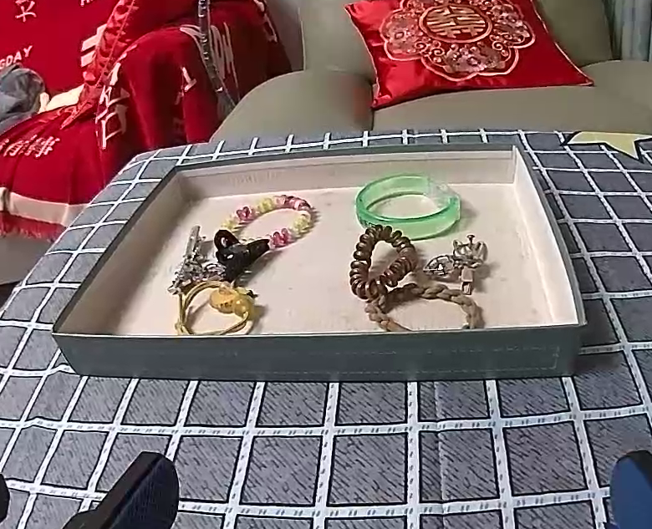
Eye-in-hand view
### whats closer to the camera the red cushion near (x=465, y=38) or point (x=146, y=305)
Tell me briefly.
Point (x=146, y=305), I think.

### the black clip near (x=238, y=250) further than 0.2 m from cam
yes

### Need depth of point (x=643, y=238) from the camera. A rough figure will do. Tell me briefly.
Looks like 0.32 m.

